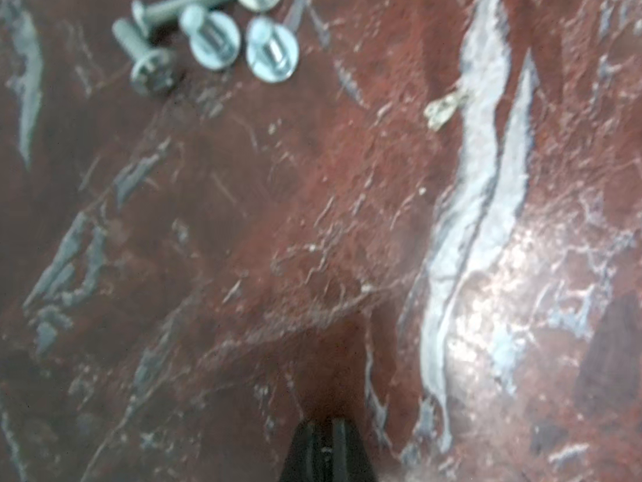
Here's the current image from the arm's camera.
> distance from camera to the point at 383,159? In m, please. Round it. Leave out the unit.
0.09
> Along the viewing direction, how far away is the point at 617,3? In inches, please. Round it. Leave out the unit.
3
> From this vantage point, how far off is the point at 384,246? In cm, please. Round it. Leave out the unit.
9
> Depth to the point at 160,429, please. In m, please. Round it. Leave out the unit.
0.10
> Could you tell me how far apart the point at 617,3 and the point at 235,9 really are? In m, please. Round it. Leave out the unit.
0.09
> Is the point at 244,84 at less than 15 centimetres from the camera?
Yes.
